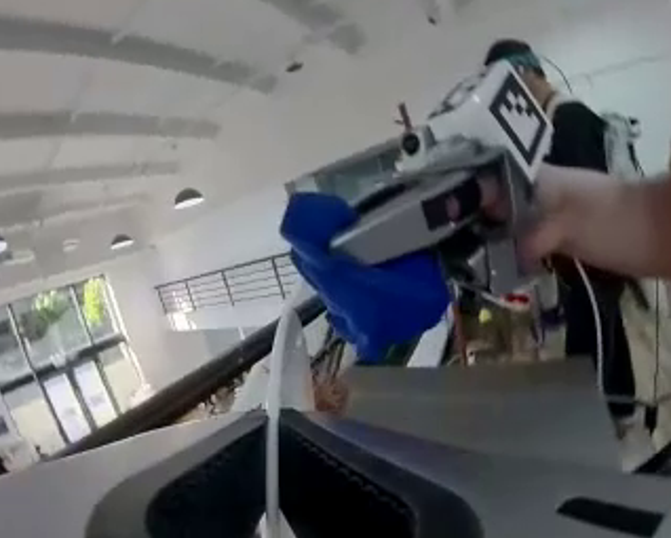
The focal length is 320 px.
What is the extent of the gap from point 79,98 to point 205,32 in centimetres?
186.4

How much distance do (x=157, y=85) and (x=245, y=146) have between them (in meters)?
2.116

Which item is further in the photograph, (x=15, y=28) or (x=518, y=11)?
(x=518, y=11)

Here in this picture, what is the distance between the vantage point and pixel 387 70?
4340mm

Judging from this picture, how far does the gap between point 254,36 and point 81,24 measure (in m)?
2.051

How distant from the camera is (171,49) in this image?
305.8cm

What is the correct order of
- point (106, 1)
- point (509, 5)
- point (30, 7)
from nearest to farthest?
point (30, 7)
point (106, 1)
point (509, 5)

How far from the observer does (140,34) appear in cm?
253.1

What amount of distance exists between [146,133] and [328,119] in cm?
299.4

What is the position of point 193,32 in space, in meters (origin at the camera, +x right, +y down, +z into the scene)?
(-1.517, -2.742, 2.886)

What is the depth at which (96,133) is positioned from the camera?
3569 millimetres

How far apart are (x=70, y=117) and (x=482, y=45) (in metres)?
5.824

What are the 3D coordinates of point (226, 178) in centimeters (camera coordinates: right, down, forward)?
(-210.2, -180.7, 588.1)

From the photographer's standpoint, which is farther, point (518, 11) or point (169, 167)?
point (169, 167)

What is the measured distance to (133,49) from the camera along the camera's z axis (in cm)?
265.3

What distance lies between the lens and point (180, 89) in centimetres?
385.8

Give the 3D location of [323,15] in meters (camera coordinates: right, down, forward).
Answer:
(-0.016, -3.122, 3.343)

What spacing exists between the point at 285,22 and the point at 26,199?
5.395m

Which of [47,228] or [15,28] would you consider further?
[47,228]

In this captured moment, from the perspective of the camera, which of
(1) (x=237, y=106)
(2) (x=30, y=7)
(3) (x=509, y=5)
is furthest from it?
(1) (x=237, y=106)

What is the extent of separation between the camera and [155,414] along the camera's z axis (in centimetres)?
64.6

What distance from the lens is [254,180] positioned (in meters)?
5.714

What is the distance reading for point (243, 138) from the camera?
542.9cm
